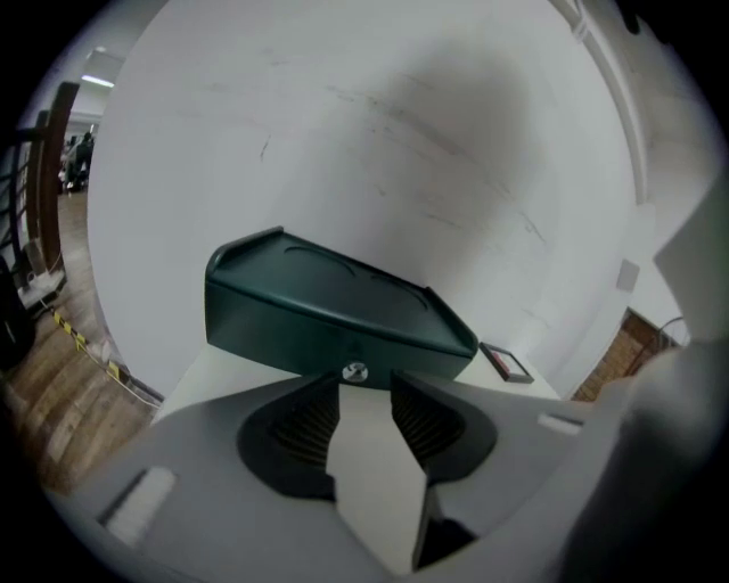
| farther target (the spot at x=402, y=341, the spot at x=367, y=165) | spot at x=367, y=165 |
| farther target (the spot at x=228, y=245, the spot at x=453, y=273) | spot at x=453, y=273 |
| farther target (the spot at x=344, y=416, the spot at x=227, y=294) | spot at x=344, y=416 |
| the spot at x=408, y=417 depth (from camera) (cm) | 7.6 |
